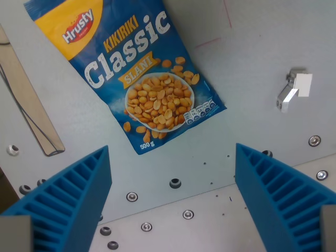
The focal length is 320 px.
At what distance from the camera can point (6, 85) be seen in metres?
0.33

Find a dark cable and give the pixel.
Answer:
(22, 109)

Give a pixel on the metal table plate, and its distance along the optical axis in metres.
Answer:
(252, 57), 0.326 metres

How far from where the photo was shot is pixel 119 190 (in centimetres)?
39.1

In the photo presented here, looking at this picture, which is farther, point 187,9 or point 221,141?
point 221,141

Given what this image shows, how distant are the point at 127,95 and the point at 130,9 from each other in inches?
3.24

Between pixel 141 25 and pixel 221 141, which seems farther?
pixel 221 141

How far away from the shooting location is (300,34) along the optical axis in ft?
1.04

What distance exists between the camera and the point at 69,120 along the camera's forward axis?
351 mm

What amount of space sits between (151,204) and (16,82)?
0.684 feet

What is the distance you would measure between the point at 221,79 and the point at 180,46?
61mm

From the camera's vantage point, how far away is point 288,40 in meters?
0.32

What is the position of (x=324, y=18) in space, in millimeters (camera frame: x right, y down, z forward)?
(150, -108, 311)

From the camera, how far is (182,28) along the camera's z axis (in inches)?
12.31

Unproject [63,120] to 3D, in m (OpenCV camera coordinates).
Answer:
(-0.117, -0.010, 0.351)

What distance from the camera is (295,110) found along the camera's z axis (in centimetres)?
35.1

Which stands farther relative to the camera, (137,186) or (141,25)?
(137,186)

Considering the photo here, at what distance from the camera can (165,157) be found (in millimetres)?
373

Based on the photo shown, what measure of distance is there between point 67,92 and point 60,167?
0.09 m
